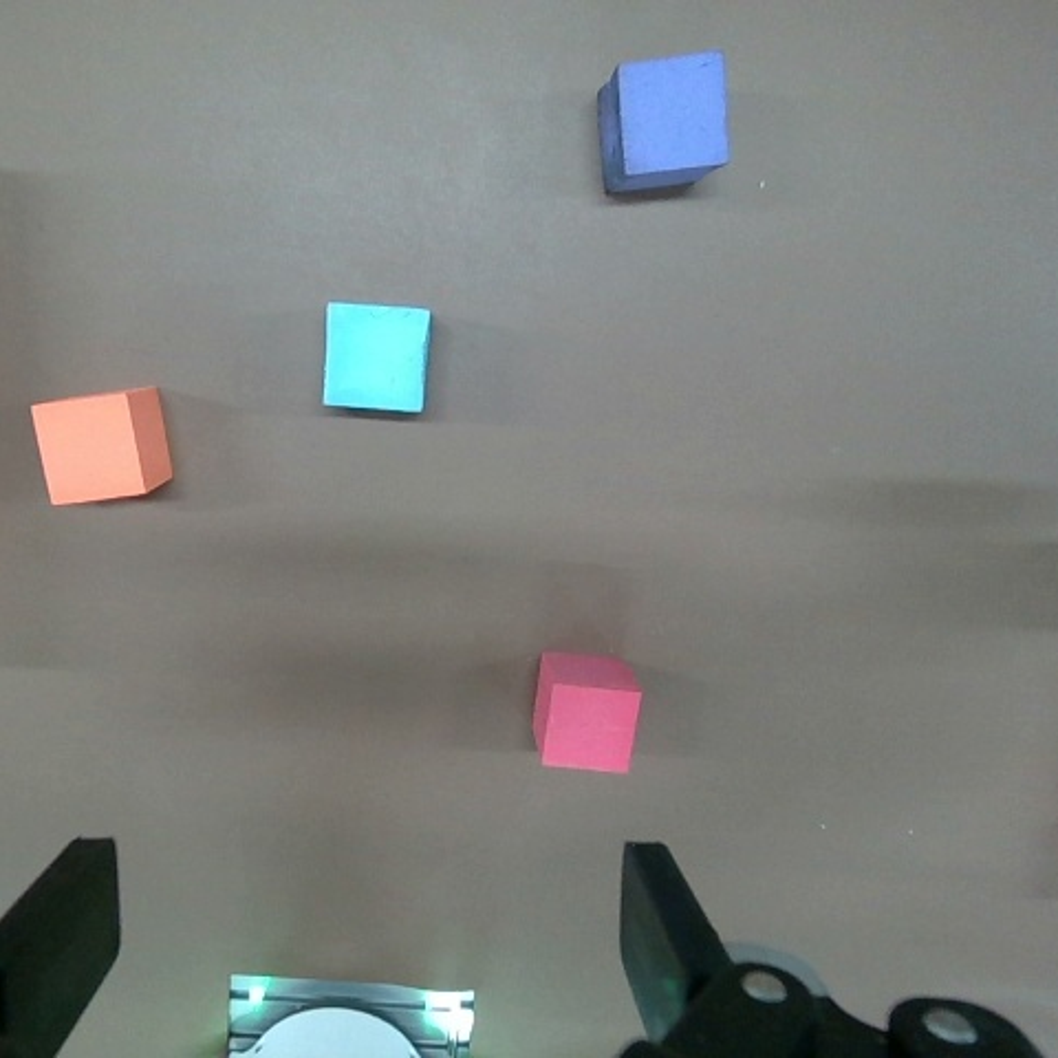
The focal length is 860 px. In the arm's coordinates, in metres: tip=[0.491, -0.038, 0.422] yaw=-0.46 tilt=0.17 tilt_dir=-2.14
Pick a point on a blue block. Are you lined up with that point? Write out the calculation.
Blue block: pixel (664, 126)
Where the gripper would land: (423, 466)
Offset right in the image ≈ 0.139 m
Offset up in the image ≈ 0.199 m
Image right, in the arm's axes = (cos(yaw), sin(yaw)) = (cos(-0.46), sin(-0.46)) = (0.896, -0.444)
Image up, in the arm's axes = (-sin(yaw), cos(yaw)) = (0.444, 0.896)
Move = offset right · image right + offset up · image up = 0.139 · (0.896, -0.444) + 0.199 · (0.444, 0.896) = (0.213, 0.117) m
New position = tip + move = (0.491, -0.038) + (0.213, 0.117) = (0.704, 0.079) m
Length of the move = √(0.213² + 0.117²) = 0.243 m
Lined up (within 0.02 m)? 0.243 ≥ 0.02, so no
